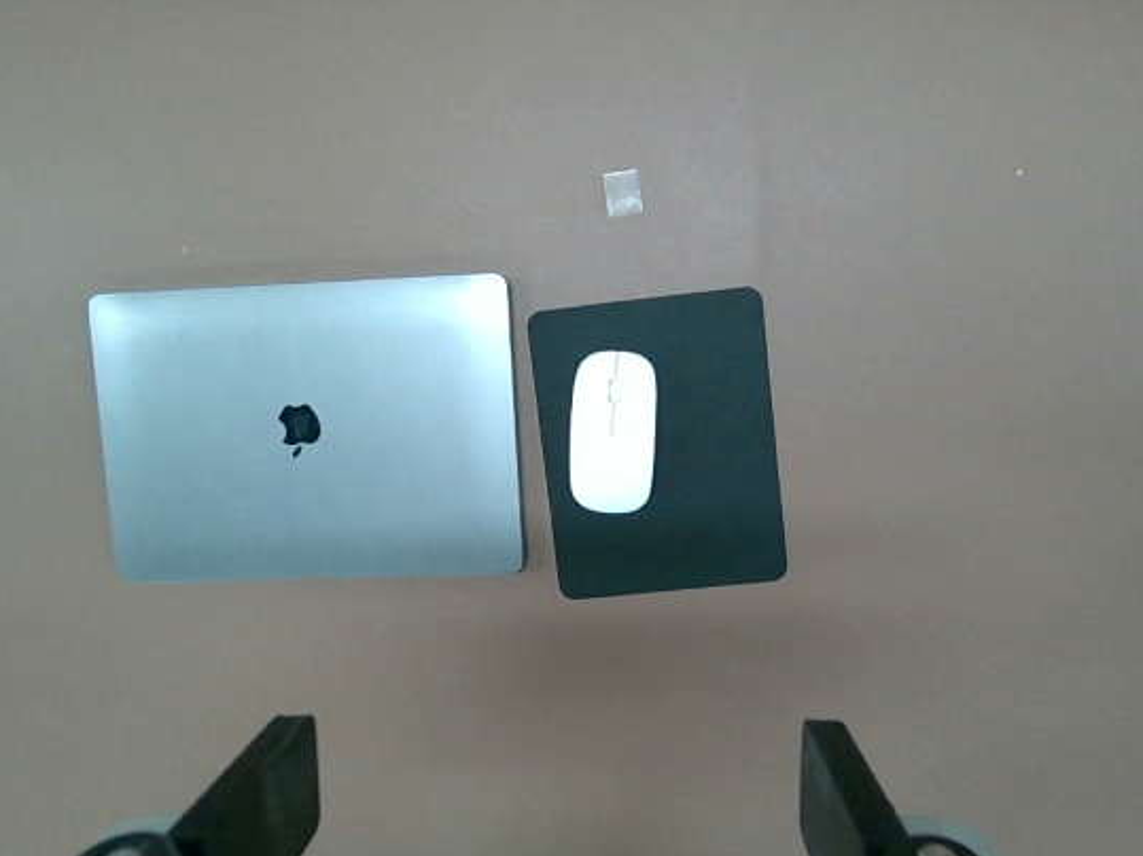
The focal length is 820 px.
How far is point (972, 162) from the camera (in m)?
0.548
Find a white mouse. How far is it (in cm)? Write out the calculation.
Position in the image: (613, 418)
Edges: (608, 513), (616, 350)
Span in the image = sqrt((616 - 608)^2 + (513 - 350)^2) = 163 px
Physical span ≈ 11.3 cm
Distance from the camera = focal length * physical span / span in the image = 820 * 11.3 / 163 = 56.8 cm
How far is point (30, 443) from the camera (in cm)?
60.6
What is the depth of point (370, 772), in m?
0.620
